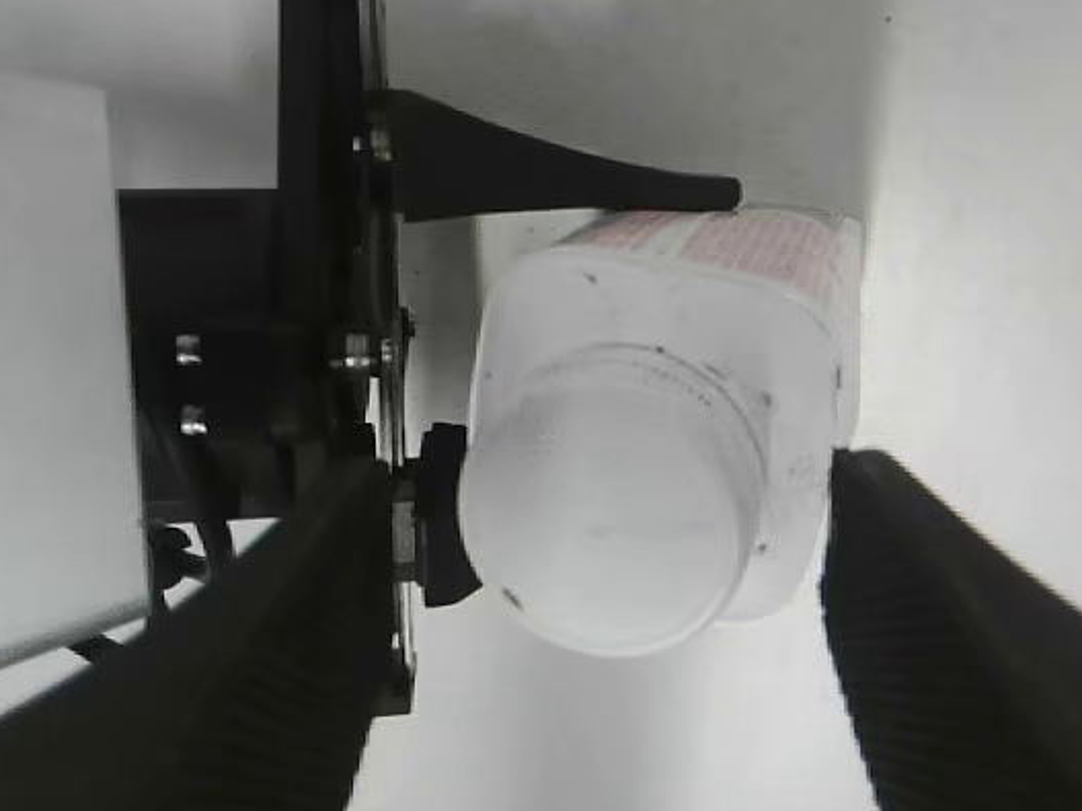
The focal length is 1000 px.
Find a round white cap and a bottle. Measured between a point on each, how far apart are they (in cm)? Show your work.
Round white cap: at (608, 506), depth ≈ 11.6 cm
Bottle: at (664, 395), depth ≈ 11.8 cm
Gap across the image ≈ 1.4 cm
Depth gap = 11.8 - 11.6 = 0.2 cm
Total distance = √(gap across the image² + depth gap²) = √(1.4² + 0.2²) = 1.4 cm
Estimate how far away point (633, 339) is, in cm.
13.3
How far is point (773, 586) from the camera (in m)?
0.14
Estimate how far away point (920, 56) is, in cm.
21.3
